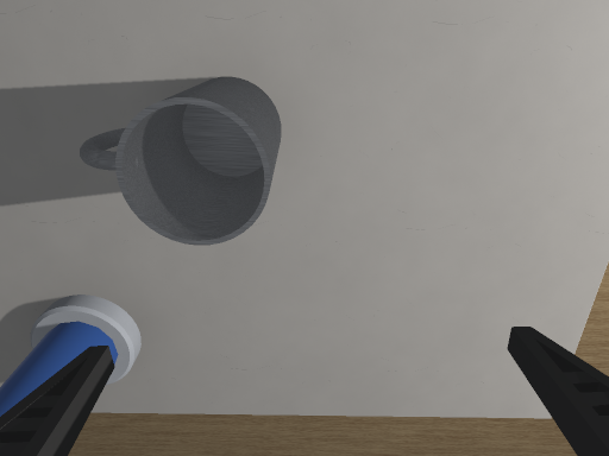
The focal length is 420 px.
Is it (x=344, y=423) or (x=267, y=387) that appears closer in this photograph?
(x=267, y=387)

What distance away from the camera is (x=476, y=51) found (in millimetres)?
285

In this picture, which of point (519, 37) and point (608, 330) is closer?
point (519, 37)

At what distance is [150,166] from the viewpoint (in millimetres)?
238

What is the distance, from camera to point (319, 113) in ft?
0.991

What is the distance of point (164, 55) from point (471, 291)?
30.9cm

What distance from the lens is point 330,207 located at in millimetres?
332

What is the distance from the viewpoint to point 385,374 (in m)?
0.404

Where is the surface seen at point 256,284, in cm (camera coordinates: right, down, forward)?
(-4.2, 4.9, 36.2)

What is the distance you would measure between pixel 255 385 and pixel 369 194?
0.730 ft

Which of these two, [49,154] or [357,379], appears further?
[357,379]

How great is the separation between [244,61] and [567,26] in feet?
0.718

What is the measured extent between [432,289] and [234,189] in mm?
194

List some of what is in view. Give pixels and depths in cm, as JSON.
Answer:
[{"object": "mug", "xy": [195, 160], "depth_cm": 31.0}]

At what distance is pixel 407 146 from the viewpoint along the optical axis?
312 millimetres

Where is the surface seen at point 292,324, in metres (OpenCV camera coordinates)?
(-0.011, 0.088, 0.380)

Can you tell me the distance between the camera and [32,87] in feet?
0.965

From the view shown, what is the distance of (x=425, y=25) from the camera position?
0.279 metres
